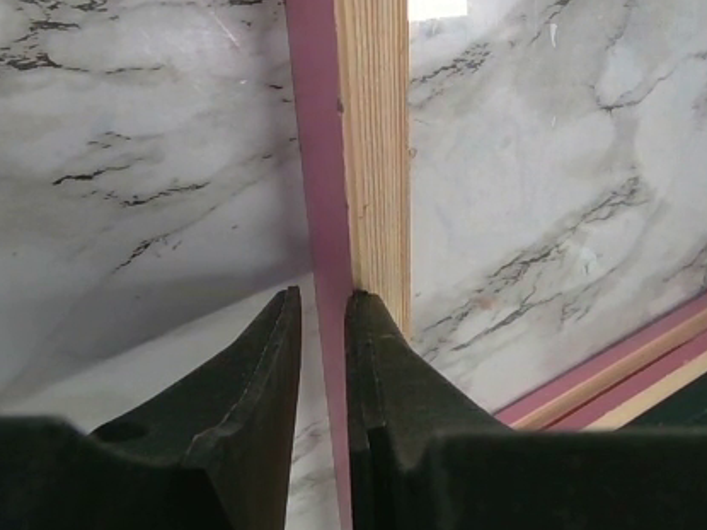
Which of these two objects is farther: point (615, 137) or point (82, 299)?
point (615, 137)

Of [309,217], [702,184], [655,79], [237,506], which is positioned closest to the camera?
[237,506]

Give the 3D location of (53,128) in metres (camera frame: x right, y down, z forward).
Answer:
(-0.053, -0.024, 0.116)

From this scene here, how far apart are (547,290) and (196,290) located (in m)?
0.127

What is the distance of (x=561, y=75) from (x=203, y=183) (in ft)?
0.337

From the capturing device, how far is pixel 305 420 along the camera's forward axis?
0.192 meters

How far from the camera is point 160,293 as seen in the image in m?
0.145

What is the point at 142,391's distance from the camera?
0.156 meters

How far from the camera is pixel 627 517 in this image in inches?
1.28

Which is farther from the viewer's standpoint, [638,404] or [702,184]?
[638,404]

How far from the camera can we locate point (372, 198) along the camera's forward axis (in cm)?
14.1

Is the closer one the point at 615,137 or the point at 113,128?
the point at 113,128

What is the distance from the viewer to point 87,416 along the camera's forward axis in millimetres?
151

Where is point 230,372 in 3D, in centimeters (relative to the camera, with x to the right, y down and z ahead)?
(-1.8, 1.5, 9.7)

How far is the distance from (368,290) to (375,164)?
0.030 meters

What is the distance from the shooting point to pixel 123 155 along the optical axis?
12.5 centimetres

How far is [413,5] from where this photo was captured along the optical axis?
142 mm

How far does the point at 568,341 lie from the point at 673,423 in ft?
0.484

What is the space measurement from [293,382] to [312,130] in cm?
5.1

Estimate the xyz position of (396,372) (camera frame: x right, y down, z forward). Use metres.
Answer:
(0.006, 0.015, 0.097)

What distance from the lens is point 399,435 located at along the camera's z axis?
74mm

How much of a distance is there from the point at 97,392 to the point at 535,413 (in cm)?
16.5

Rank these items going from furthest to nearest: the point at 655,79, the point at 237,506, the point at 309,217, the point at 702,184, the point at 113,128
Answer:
the point at 702,184 → the point at 655,79 → the point at 309,217 → the point at 113,128 → the point at 237,506
